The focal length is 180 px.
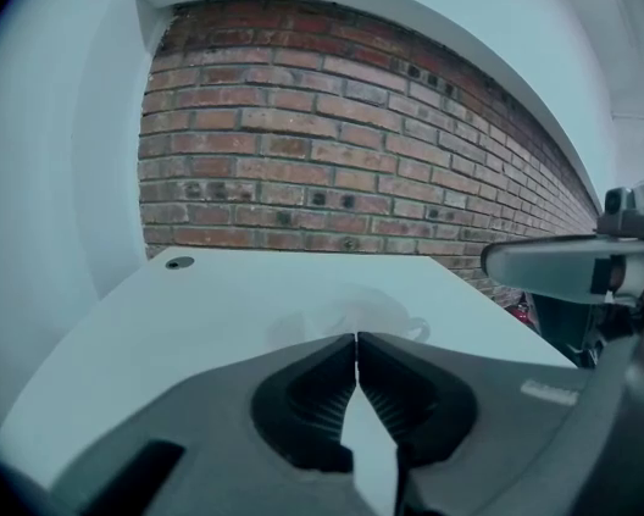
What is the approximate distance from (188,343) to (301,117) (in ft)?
1.59

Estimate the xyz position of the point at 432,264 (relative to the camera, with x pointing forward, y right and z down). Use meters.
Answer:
(0.500, 0.335, 0.022)

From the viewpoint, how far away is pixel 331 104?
36.2 cm

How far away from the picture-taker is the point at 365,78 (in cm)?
33.7

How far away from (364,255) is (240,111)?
0.49 m

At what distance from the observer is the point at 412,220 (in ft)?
1.67

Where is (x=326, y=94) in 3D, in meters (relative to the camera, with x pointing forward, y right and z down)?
(0.351, -0.002, -0.391)

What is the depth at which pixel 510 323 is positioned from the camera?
0.798 feet

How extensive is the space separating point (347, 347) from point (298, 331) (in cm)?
17.1

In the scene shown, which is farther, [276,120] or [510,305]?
[510,305]

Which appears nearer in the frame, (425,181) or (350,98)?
(350,98)

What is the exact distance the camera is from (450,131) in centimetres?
40.5

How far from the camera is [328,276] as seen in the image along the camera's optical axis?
400 millimetres

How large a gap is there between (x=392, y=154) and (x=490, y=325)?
0.46 metres

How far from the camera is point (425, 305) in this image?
1.027ft

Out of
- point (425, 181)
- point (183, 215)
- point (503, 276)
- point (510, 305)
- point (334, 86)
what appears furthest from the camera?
point (510, 305)

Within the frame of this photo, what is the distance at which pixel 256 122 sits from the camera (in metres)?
0.36

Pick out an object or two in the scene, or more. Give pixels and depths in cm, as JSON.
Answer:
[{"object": "cup", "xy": [367, 306], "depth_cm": 31.3}]
